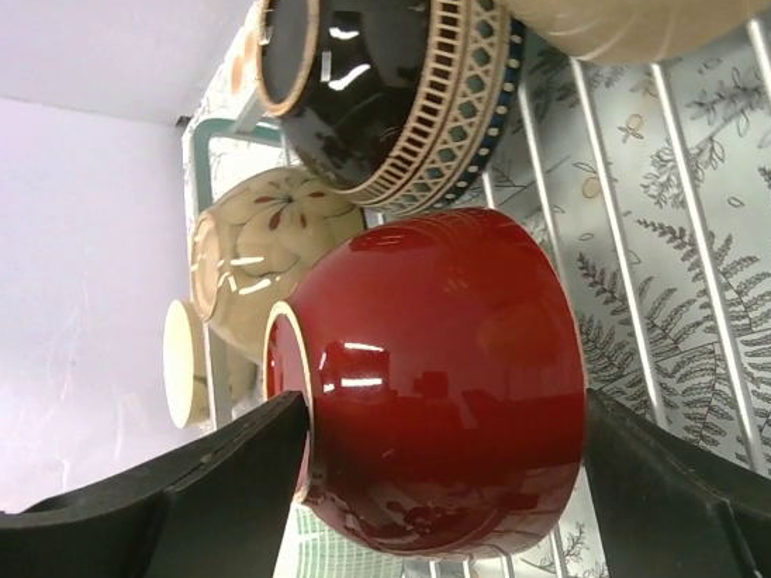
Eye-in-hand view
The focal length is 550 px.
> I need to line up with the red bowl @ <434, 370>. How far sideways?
left 0.2 cm
